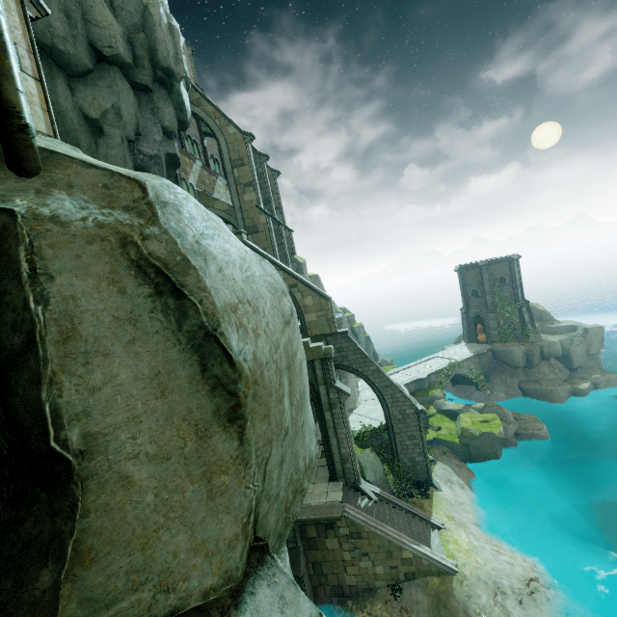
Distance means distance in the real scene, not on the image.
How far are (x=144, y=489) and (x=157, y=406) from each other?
271 millimetres

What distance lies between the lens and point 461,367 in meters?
33.0

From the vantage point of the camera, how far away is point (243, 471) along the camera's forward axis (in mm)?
1318

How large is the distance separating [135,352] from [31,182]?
2.61ft

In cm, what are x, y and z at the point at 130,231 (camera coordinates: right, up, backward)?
(-72, 31, -125)

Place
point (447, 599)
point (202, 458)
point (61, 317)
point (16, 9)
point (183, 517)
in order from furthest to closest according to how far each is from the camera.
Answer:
point (447, 599), point (16, 9), point (202, 458), point (183, 517), point (61, 317)

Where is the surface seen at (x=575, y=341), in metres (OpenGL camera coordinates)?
(29.97, -3.74, -34.69)

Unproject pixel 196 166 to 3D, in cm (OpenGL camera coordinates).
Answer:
(-953, 1206, -2617)

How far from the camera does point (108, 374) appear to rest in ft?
3.51

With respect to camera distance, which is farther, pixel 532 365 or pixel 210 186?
pixel 532 365

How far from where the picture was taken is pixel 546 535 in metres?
18.0

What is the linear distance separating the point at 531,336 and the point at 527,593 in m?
28.3

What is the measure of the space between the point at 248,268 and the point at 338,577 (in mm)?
19451

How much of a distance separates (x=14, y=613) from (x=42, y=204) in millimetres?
1292

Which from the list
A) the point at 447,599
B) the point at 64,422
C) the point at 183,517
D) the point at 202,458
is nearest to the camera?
the point at 64,422

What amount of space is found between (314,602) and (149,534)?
2040 centimetres

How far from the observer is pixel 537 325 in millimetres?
37938

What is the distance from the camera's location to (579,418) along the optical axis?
1198 inches

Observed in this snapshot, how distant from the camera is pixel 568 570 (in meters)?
15.3

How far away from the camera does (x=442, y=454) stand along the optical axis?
23906mm

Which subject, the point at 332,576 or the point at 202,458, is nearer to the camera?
the point at 202,458

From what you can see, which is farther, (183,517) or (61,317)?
(183,517)

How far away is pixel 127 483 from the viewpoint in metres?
1.03
